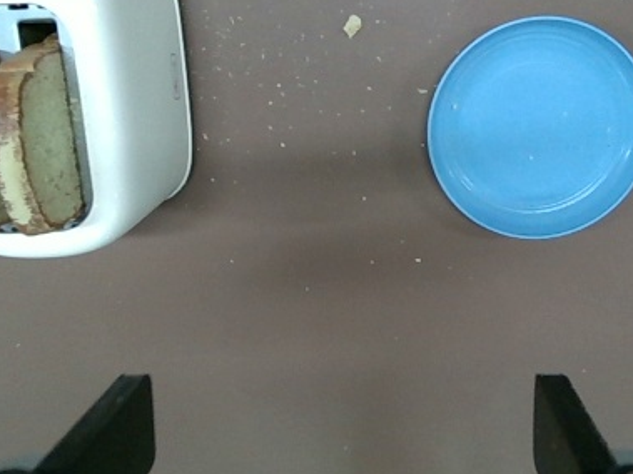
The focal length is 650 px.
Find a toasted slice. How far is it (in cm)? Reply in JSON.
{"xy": [25, 95], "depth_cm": 36.1}
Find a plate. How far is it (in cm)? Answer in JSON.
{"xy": [541, 107], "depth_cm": 57.9}
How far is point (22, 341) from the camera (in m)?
0.627
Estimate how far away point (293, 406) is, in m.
0.646
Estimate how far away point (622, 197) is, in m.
0.580
